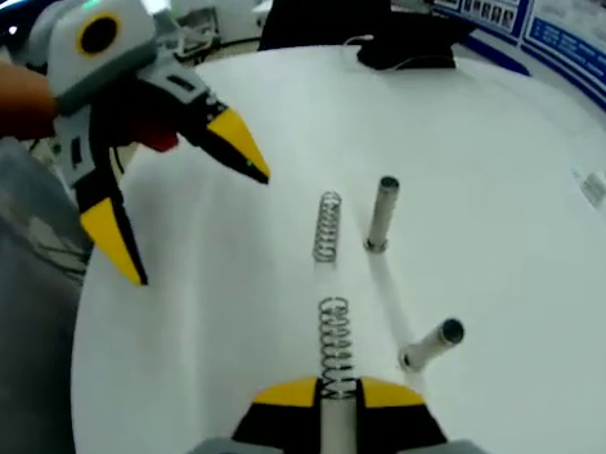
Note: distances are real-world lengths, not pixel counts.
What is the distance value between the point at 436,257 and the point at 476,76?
20.58 inches

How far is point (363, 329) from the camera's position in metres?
0.148

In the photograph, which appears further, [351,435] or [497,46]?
[497,46]

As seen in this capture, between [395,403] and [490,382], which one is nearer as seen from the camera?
[395,403]

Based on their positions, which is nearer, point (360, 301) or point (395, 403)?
point (395, 403)

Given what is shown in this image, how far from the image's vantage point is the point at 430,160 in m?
0.242

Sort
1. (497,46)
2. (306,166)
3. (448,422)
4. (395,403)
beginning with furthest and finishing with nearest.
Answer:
(497,46) → (306,166) → (448,422) → (395,403)

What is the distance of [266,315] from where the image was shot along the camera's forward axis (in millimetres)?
159

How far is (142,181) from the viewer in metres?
0.257

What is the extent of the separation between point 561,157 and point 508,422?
1.273 ft

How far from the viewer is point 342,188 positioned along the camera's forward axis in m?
0.222

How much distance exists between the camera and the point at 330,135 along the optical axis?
10.73 inches

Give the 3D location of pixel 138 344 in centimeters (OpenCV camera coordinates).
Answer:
(-11.8, 7.6, 15.0)

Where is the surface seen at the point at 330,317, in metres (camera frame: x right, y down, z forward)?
(0.015, 0.054, 0.155)

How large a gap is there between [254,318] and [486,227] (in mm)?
194

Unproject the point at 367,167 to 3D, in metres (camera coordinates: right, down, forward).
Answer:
(0.057, -0.054, 0.237)

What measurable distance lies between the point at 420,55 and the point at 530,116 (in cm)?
24.0

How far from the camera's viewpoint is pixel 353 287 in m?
0.167

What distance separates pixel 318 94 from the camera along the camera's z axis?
343 mm

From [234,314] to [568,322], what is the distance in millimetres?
253

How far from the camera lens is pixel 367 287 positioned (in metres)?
0.166

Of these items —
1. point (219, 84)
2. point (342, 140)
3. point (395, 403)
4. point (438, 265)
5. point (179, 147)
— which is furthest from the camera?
point (219, 84)

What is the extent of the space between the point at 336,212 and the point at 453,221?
96mm
